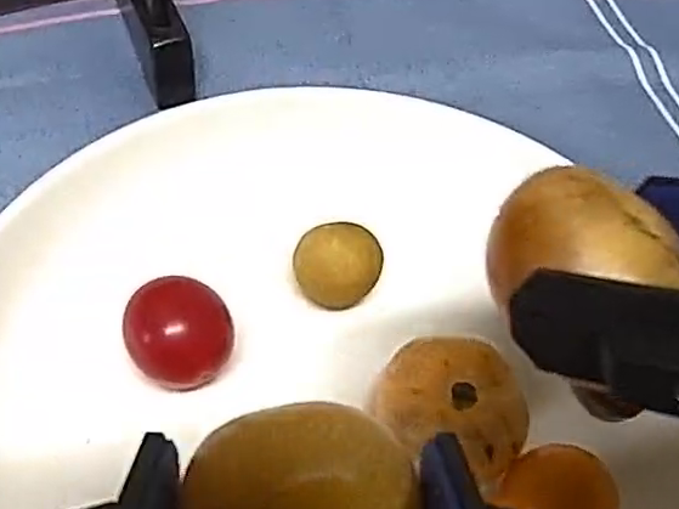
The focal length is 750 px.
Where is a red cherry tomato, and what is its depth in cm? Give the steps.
Position in the image: (179, 331)
Opposite edges: (179, 276), (179, 390)
Apparent span = 390 - 276 = 114 px
Real span: about 3.2 cm
Distance from the camera = focal length * real span / apparent span = 750 * 3.2 / 114 = 21.1 cm
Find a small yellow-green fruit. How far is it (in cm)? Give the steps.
Position in the image: (337, 264)
Opposite edges: (292, 266), (383, 266)
Apparent span = 383 - 292 = 91 px
Real span: about 2.8 cm
Distance from the camera = focal length * real span / apparent span = 750 * 2.8 / 91 = 23.1 cm
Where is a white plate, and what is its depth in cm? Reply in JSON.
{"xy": [6, 413], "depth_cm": 19.6}
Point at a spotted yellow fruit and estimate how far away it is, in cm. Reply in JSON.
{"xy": [450, 407], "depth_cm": 19.3}
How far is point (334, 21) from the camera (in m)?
0.322
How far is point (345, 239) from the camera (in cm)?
23.0
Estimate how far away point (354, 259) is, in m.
0.229
